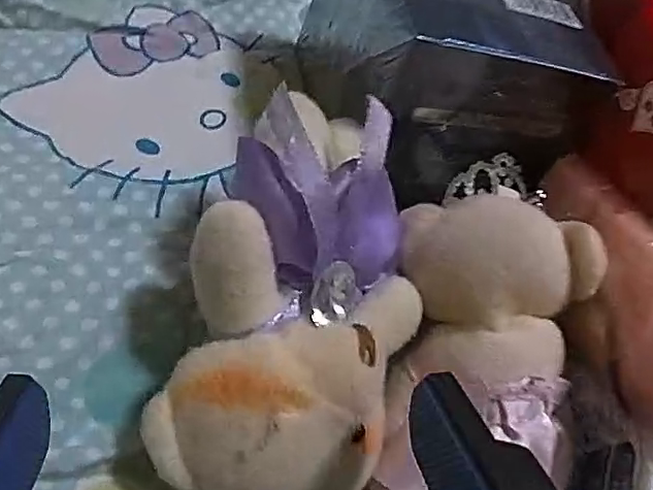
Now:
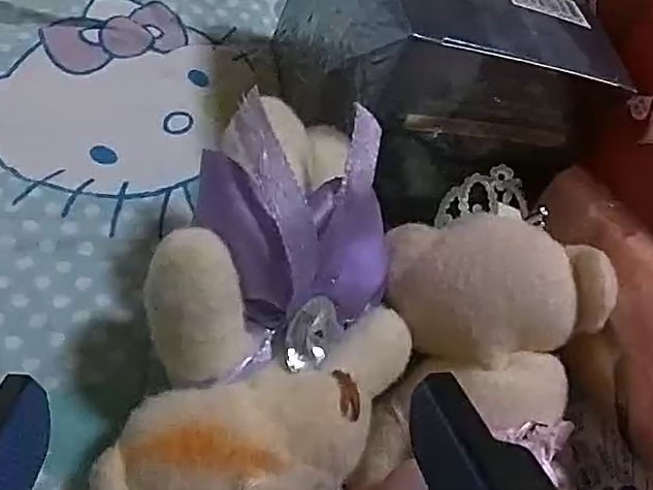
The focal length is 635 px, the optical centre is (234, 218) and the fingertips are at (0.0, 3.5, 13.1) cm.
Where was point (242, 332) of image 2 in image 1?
[274, 291]
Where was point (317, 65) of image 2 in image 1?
[337, 66]
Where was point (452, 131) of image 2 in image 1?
[458, 123]
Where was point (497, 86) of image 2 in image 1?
[498, 82]
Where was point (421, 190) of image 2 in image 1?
[431, 177]
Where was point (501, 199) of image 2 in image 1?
[503, 183]
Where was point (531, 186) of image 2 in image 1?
[531, 172]
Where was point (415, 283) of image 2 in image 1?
[425, 255]
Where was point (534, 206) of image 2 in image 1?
[533, 189]
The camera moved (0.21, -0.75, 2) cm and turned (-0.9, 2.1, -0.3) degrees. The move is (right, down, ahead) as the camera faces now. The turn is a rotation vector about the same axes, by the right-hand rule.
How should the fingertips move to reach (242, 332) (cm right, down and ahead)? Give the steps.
In image 1: (274, 291)
Lens distortion: small
With the camera's turn undone = (274, 291) rotated by (0.9, -2.1, 0.3) degrees = (250, 281)
Parallax in y = 281 - 332 = -51 px
Pixels from centre = 281 - 218 = 63 px
Depth = (focal length × move down - pixels from centre × move ahead) / parallax = (635 × (-0.75) - 63 × 2) / (-51) = (-476.25 - 126) / (-51) = -602.25 / (-51) = 11.8 cm
Right of the camera = (x - centre x) × depth / focal length = (242 - 234) × 11.8 / 635 = 0.1 cm
Down from the camera = (y - centre y) × depth / focal length = (332 - 218) × 11.8 / 635 = 2.1 cm
Offset = (right, down, depth) - fingertips = (0.1, 2.1, 11.8) - (0.0, 3.5, 13.1) = (0.1, -1.4, -1.3) cm
Between the fingers? maybe
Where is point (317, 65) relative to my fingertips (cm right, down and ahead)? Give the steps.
In image 1: (337, 66)
Lens distortion: small
With the camera's turn undone = (337, 66) rotated by (0.9, -2.1, 0.3) degrees = (314, 57)
Parallax in y = 57 - 65 = -8 px, too small to triangulate
Estimated depth ≈ 16.8 cm
Right of the camera ≈ 2.2 cm
Down from the camera ≈ -4.2 cm
Offset = (right, down, depth) - fingertips = (2.2, -4.2, 16.8) - (0.0, 3.5, 13.1) = (2.2, -7.7, 3.7) cm
Between the fingers? no
